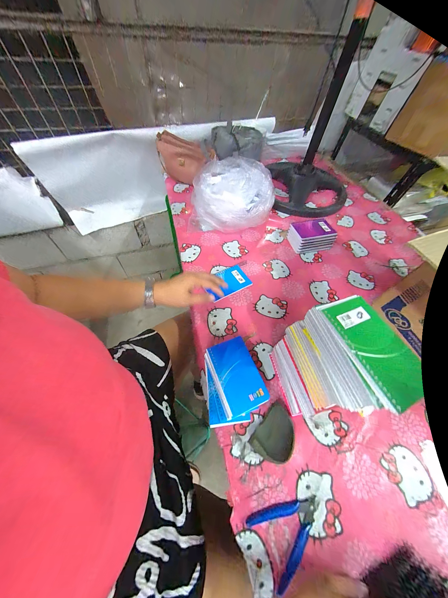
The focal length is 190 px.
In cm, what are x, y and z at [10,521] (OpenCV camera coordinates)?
(-13.7, 14.2, 12.3)

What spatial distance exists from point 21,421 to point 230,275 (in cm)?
48.9

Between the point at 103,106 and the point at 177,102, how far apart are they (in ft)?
1.06

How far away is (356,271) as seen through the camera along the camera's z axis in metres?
0.62

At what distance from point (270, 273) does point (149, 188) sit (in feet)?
2.45

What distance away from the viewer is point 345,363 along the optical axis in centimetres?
24.2

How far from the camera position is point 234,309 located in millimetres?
520

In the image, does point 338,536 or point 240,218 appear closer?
point 338,536

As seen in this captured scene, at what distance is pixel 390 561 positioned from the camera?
0.952 ft

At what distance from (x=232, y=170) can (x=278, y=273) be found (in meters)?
0.42

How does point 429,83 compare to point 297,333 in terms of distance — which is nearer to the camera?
point 297,333

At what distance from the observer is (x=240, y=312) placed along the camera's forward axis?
516 mm

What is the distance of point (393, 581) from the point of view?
0.902ft

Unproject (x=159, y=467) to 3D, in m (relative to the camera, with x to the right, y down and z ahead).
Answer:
(-0.118, 0.311, 0.354)

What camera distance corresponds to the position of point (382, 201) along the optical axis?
851 mm

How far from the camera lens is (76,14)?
55.5 cm

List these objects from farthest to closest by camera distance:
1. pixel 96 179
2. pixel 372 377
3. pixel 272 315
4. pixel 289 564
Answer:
1. pixel 96 179
2. pixel 272 315
3. pixel 289 564
4. pixel 372 377

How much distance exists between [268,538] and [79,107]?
1246 mm

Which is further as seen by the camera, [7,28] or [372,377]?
[7,28]

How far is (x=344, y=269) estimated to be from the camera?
2.018 feet

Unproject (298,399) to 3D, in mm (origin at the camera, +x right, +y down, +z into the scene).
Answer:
(137, 186, 354)

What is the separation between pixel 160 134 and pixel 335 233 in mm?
722

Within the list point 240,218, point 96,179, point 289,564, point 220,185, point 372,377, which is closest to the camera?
point 372,377
